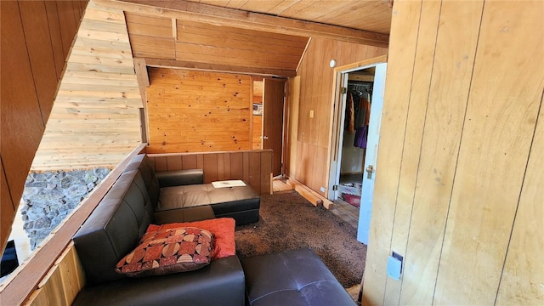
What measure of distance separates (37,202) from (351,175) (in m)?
6.19

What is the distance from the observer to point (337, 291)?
1.31m

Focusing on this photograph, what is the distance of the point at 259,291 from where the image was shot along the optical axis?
1317mm

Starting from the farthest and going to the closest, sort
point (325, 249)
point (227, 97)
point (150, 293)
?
point (227, 97)
point (325, 249)
point (150, 293)

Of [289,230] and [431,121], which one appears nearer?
[431,121]

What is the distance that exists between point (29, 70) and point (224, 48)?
3.35 metres

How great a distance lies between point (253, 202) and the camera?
9.25 feet

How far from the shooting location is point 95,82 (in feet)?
11.3

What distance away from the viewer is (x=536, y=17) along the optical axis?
0.66 m

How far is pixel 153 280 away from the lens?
1204mm

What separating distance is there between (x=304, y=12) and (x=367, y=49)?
1.37 meters

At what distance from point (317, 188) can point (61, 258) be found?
10.8ft

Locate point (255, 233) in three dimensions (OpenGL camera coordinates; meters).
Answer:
(-0.18, -0.89, -2.71)

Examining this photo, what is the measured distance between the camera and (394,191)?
1108 millimetres

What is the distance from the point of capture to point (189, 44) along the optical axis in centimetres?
351

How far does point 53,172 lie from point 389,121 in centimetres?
559

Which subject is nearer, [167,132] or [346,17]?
[346,17]

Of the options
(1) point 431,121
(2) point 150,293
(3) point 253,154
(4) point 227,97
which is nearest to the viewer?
(1) point 431,121

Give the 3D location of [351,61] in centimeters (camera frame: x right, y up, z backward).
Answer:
(100, 115, -310)

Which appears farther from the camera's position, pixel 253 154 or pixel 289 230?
pixel 253 154

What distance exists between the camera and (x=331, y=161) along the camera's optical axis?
11.6ft

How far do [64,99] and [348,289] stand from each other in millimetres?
4268

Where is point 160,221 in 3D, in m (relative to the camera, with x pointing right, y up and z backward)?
(-0.98, -0.60, -2.15)
